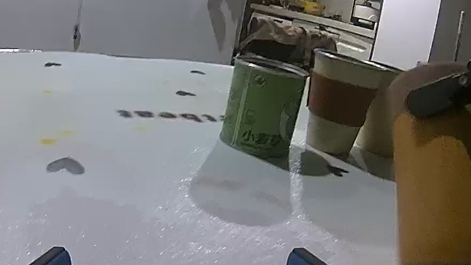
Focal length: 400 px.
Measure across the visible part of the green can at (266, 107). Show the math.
Real size ~ 6.6 cm
Endpoints: (228, 98), (297, 116)
Apparent size = sqrt((297 - 228)**2 + (116 - 98)**2) = 71 px
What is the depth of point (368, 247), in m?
0.240
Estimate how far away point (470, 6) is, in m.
1.540
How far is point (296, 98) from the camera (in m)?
0.349
